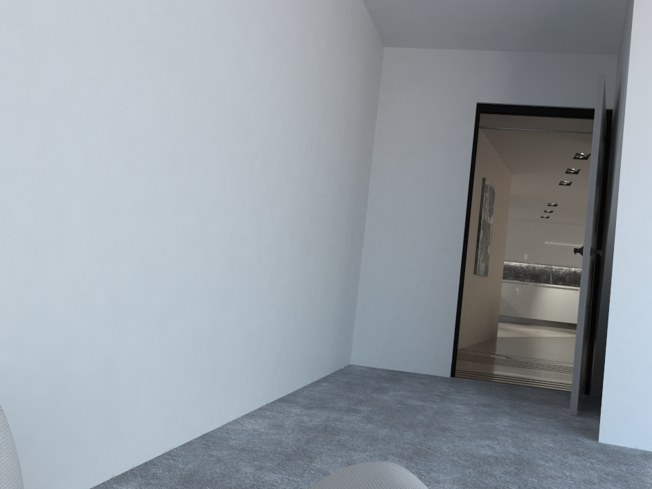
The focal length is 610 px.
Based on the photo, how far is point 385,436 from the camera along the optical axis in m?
2.58

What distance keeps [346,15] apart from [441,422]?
2.44 metres

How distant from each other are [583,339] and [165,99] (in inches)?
106

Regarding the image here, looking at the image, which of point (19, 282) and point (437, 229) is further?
point (437, 229)

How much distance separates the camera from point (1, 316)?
1.42 meters

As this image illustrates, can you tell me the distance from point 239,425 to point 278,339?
596 millimetres

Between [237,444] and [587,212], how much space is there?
238 centimetres

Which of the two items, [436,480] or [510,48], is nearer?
[436,480]

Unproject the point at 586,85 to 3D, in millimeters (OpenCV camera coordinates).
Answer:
(1929, -1182, 4336)

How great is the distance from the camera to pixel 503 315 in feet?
46.6

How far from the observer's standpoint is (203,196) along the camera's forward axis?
223cm

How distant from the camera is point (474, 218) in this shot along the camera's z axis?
6.88 m

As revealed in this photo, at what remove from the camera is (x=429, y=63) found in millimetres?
4680

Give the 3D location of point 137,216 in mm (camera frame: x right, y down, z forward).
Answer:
(-549, -84, 1859)

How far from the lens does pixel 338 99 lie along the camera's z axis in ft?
12.2

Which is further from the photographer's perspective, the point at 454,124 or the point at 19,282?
the point at 454,124

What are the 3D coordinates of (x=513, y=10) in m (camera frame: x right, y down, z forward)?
(1.22, -1.53, 3.86)

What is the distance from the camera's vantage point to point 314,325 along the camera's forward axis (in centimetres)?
367

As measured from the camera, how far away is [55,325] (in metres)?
1.58

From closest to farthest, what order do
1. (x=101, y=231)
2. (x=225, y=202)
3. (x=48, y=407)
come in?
(x=48, y=407) < (x=101, y=231) < (x=225, y=202)

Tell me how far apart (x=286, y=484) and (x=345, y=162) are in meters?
2.47

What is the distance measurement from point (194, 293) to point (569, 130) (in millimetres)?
5365

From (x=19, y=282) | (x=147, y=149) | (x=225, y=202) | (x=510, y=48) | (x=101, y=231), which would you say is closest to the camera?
(x=19, y=282)
